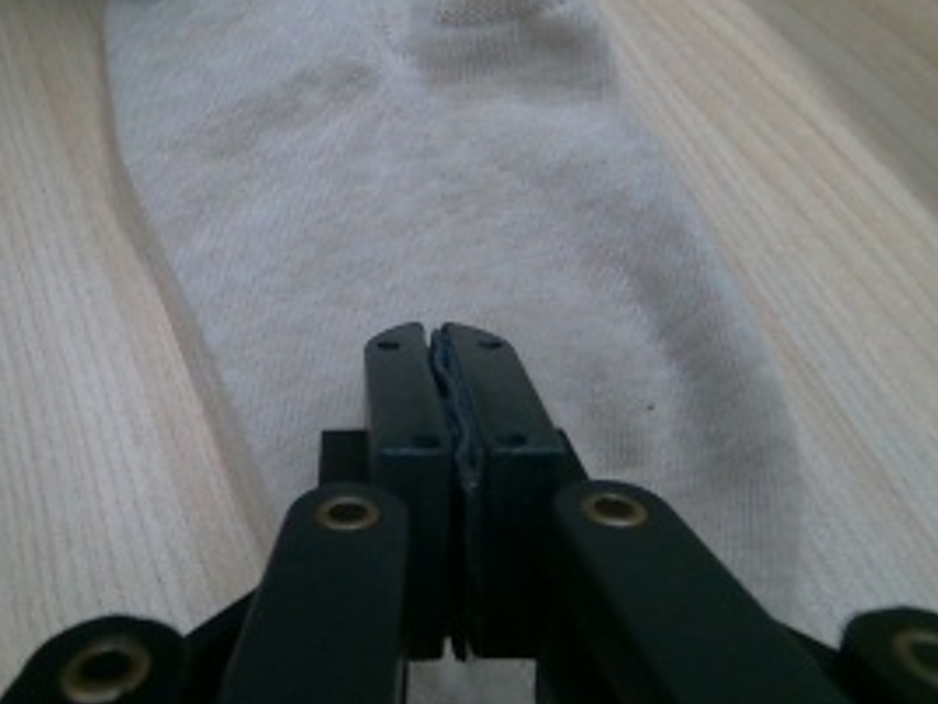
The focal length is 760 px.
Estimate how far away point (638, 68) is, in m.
0.154
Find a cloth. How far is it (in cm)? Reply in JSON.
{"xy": [397, 162], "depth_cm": 14.8}
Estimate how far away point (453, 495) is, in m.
0.070
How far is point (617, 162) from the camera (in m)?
0.144
